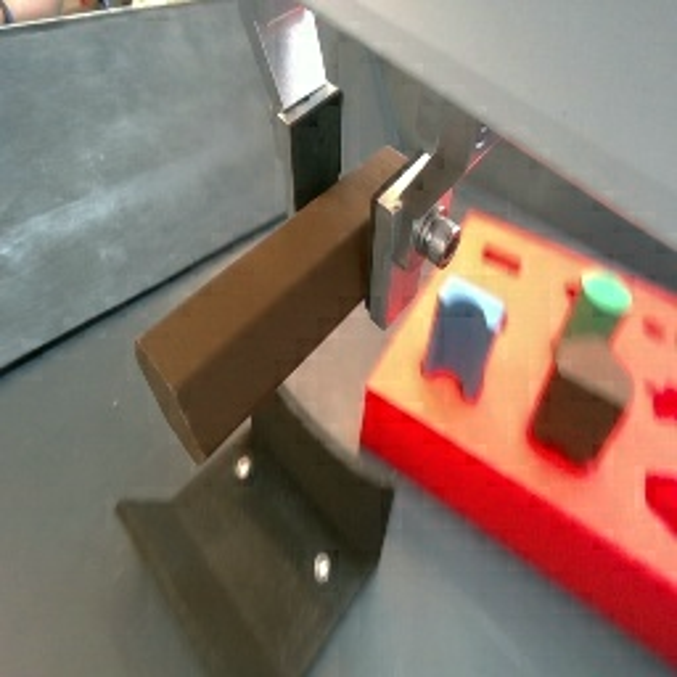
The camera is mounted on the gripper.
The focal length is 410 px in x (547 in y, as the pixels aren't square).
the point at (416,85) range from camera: 24 in
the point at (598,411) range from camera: 9 in
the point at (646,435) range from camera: 11 in
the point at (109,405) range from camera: 13 in
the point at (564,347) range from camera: 10 in
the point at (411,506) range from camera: 11 in
